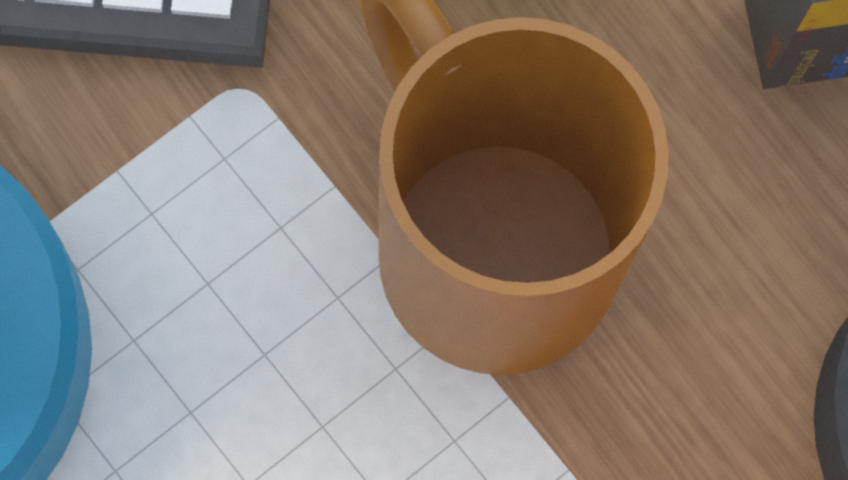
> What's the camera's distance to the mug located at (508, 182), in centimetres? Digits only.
58.4
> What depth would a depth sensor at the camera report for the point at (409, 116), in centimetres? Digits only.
50.9
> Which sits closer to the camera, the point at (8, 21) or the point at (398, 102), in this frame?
point at (398, 102)
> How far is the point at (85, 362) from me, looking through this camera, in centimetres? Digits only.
55.9
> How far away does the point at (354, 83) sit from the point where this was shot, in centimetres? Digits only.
59.5
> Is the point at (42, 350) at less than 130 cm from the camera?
Yes.
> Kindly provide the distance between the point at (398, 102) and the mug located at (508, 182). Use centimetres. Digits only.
10.2
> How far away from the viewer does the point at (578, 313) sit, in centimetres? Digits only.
51.6
